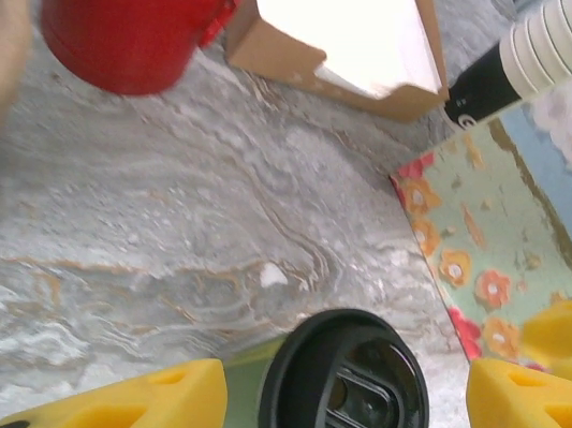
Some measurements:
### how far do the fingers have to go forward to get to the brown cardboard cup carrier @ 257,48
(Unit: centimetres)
Looks like 27.6 cm.

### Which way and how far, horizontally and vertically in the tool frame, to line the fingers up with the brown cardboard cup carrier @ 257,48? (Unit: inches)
You'd move 2.7 in left and 2.1 in up.

